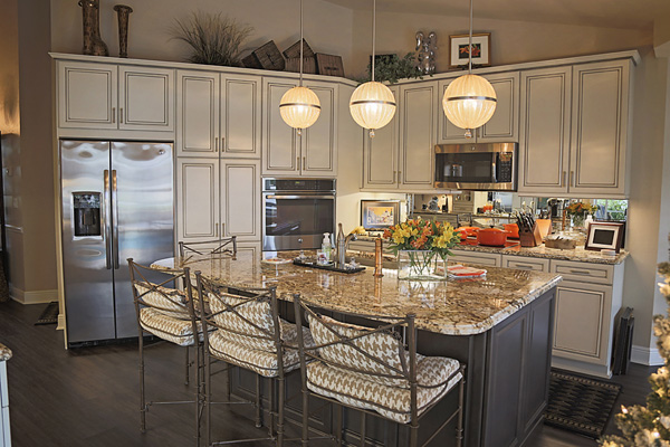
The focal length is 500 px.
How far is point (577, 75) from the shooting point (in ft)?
13.7

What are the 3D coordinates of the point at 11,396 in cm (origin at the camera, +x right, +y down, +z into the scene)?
(-220, 117, 341)

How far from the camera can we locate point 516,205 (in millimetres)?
4836

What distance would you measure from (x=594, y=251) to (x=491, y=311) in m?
2.54

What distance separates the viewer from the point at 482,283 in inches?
110

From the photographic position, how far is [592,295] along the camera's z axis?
3867 mm

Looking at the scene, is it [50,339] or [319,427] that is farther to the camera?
[50,339]

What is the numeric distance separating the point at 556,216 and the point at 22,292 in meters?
6.11

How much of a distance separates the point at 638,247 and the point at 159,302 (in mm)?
3837

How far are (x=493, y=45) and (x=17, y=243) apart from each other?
237 inches

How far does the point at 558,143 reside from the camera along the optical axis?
14.1 feet

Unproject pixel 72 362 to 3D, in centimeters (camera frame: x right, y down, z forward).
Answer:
(-213, 112, 406)

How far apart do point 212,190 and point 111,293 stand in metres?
1.29

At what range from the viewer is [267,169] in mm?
5008

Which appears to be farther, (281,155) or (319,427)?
(281,155)

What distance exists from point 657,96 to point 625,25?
2.10 ft

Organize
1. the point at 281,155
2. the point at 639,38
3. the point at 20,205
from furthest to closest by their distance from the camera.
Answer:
1. the point at 20,205
2. the point at 281,155
3. the point at 639,38

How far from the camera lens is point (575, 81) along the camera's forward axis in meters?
4.18

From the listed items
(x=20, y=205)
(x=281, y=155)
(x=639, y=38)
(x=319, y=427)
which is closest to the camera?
(x=319, y=427)

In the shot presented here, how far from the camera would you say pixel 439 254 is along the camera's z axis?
9.16 feet

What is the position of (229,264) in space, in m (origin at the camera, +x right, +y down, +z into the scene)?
(-0.70, 0.27, 3.33)

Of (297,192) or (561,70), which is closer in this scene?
(561,70)

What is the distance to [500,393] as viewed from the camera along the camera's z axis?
2402mm
